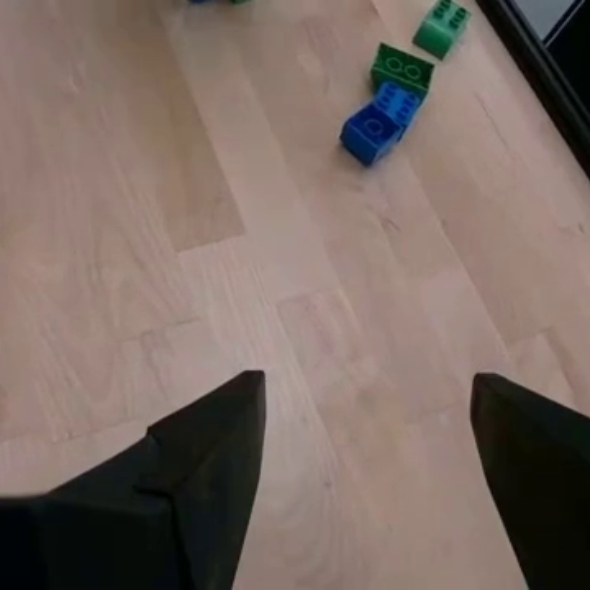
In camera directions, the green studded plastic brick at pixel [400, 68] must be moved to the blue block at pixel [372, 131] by 0.025 metres left, 0.061 metres down and 0.033 metres back.
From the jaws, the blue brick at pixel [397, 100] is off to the right as seen in the photo.
